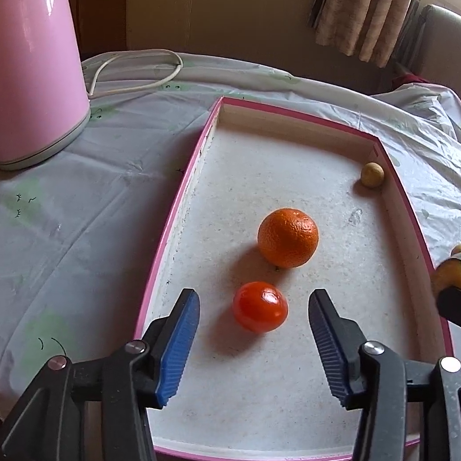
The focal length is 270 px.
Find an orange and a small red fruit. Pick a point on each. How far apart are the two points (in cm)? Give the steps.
Orange: at (288, 237), depth ≈ 16.1 cm
Small red fruit: at (260, 306), depth ≈ 13.9 cm
Gap in the image plane ≈ 3.9 cm
Depth gap = 16.1 - 13.9 = 2.2 cm
Straight-line distance = √(gap in the image plane² + depth gap²) = √(3.9² + 2.2²) = 4.5 cm
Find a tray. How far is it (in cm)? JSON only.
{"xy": [188, 174], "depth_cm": 19.2}
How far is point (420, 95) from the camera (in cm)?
63.3
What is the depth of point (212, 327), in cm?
15.0
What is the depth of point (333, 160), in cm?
28.1
